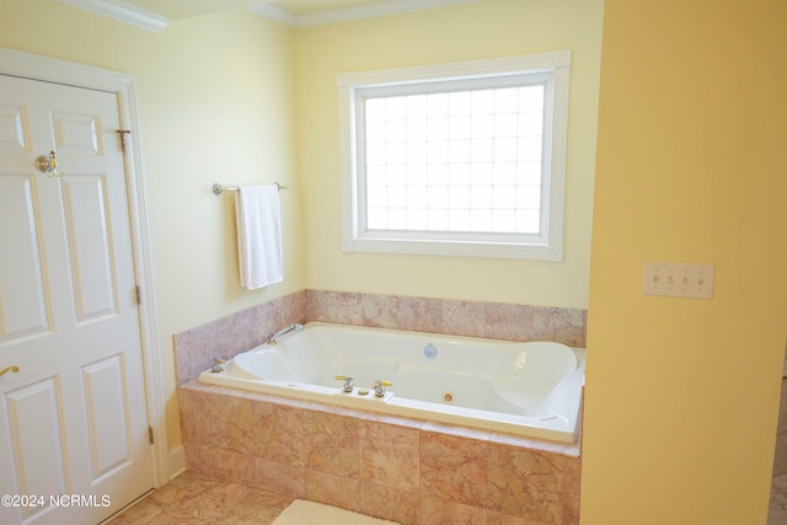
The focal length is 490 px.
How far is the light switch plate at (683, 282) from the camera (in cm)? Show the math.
Edge pixels: (643, 278), (713, 281)
Physical size ≈ 23.1 cm
Size in the image = √((713 - 643)² + (281 - 278)²) = 70 px
Depth = focal length × physical size / size in the image = 490 × 23.1 / 70 = 161.7 cm
